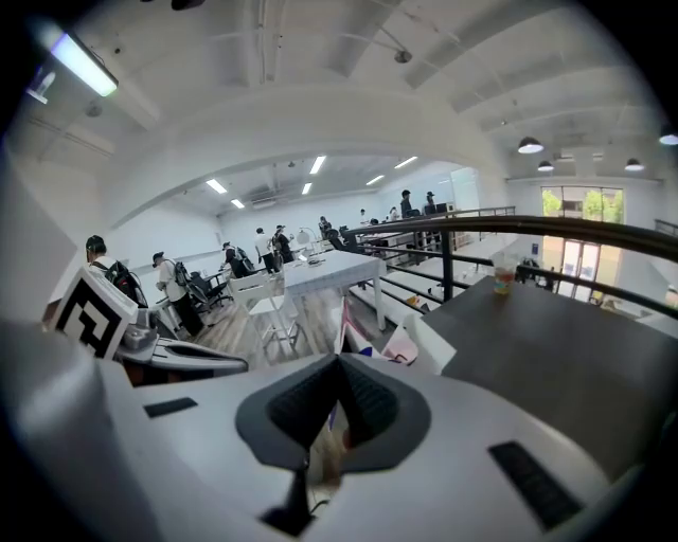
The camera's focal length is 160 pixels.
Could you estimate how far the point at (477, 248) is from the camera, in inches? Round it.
Somewhere near 129 in.
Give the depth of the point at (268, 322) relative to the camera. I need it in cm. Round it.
About 220 cm.
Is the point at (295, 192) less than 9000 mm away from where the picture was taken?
Yes.
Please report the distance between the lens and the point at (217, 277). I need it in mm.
That's 3677 mm.
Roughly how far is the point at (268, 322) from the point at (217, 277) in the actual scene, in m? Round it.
Estimated: 2.73 m.
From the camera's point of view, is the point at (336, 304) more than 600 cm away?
No.
